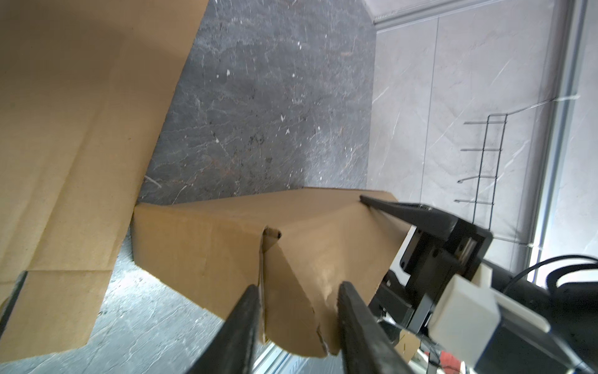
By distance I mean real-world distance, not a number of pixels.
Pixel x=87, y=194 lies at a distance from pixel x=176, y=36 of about 14.8 centimetres.
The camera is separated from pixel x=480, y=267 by 16.2 centimetres.
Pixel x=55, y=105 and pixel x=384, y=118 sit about 82.4 centimetres from each other.
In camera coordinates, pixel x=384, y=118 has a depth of 78.6 centimetres.
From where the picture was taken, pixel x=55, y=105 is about 14.3 centimetres away.
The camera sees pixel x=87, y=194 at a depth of 15.8 centimetres.
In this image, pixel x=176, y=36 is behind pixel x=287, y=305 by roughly 10.4 centimetres.
